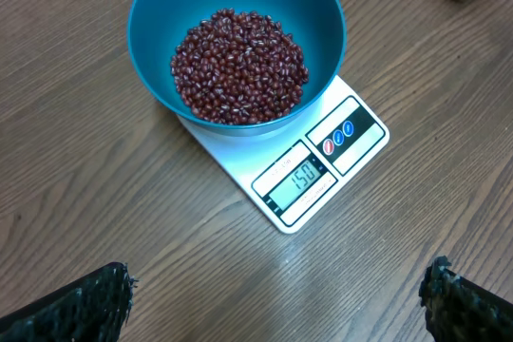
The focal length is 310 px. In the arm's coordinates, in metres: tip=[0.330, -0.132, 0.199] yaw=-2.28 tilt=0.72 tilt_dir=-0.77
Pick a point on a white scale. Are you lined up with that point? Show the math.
White scale: at (292, 165)
Spot straight below the gripper: (268, 264)
Error right in the picture ≈ 0.021 m
Error up in the picture ≈ 0.091 m
Picture right, in the arm's axes = (cos(yaw), sin(yaw)) = (cos(-2.28), sin(-2.28)) = (-0.651, -0.759)
Picture up, in the arm's axes = (-sin(yaw), cos(yaw)) = (0.759, -0.651)
Move = error right × picture right + error up × picture up = 0.021 × (-0.651, -0.759) + 0.091 × (0.759, -0.651) = (0.055, -0.075) m
Goal = tip + move = (0.330, -0.132) + (0.055, -0.075) = (0.385, -0.207) m
Length of the move = √(0.055² + (-0.075)²) = 0.093 m
Lined up (within 0.02 m)? 0.093 ≥ 0.02, so no
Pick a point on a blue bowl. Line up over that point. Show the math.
Blue bowl: at (162, 18)
Spot straight below the gripper: (268, 264)
Error right in the picture ≈ -0.096 m
Error up in the picture ≈ 0.205 m
Picture right, in the arm's axes = (cos(yaw), sin(yaw)) = (cos(-2.28), sin(-2.28)) = (-0.651, -0.759)
Picture up, in the arm's axes = (-sin(yaw), cos(yaw)) = (0.759, -0.651)
Move = error right × picture right + error up × picture up = -0.096 × (-0.651, -0.759) + 0.205 × (0.759, -0.651) = (0.218, -0.061) m
Goal = tip + move = (0.330, -0.132) + (0.218, -0.061) = (0.548, -0.193) m
Length of the move = √(0.218² + (-0.061)²) = 0.226 m
Lined up before moving (within 0.02 m)? 0.226 ≥ 0.02, so no
